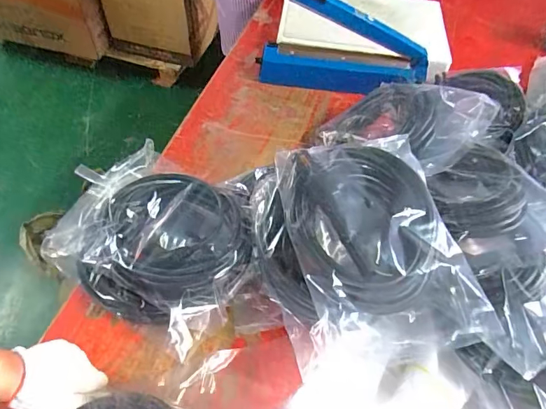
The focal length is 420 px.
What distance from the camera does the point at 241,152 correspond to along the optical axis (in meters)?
0.92

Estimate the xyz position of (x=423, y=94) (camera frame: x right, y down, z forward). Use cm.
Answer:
(27.7, -20.3, 77.9)

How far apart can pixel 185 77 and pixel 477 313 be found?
1782 millimetres

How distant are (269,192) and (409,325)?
0.29m

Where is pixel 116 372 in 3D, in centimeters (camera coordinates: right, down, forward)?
(-23.7, 25.5, 64.1)

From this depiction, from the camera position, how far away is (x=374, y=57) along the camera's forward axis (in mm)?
1006

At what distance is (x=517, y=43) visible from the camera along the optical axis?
124.3cm

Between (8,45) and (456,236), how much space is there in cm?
221.4

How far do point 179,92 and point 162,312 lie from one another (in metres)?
1.63

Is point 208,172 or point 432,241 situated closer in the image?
point 432,241

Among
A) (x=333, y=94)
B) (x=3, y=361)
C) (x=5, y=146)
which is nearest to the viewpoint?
(x=3, y=361)

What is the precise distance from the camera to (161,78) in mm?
2053

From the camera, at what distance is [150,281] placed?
0.62m

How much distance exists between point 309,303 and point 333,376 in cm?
15.1

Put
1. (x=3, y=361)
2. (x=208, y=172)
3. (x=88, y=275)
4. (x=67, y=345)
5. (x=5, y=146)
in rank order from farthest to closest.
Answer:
(x=5, y=146) > (x=208, y=172) > (x=88, y=275) > (x=67, y=345) > (x=3, y=361)

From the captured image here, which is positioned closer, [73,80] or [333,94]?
[333,94]

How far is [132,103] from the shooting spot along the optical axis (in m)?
2.06

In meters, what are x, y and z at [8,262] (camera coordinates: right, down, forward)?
(-0.951, 0.210, 1.525)

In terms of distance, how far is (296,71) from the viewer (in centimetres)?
101.9

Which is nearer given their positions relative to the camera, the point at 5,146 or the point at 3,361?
the point at 3,361

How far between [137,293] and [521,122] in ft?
2.49

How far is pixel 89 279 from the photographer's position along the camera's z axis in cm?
67.3

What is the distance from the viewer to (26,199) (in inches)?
67.17
